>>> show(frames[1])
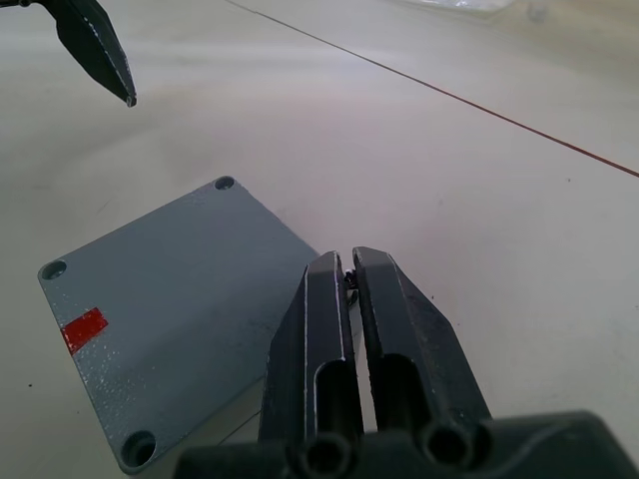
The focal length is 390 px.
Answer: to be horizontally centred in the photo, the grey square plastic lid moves right.
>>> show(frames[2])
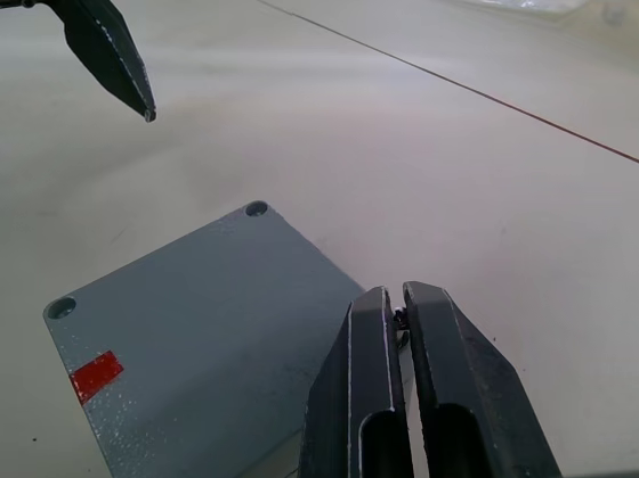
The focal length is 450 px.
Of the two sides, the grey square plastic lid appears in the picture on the left.
